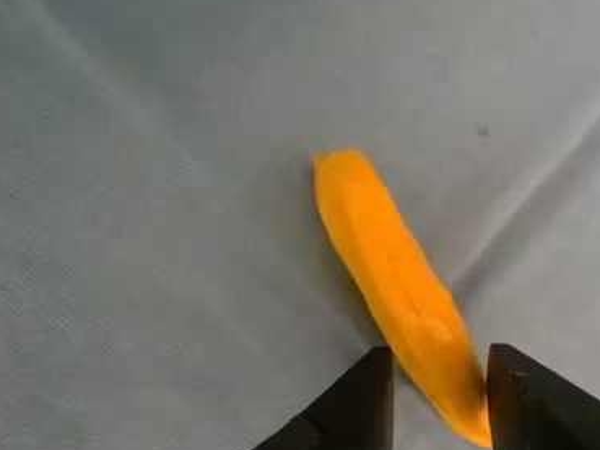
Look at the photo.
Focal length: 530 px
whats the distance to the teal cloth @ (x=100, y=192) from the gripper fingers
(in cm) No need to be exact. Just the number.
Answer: 7
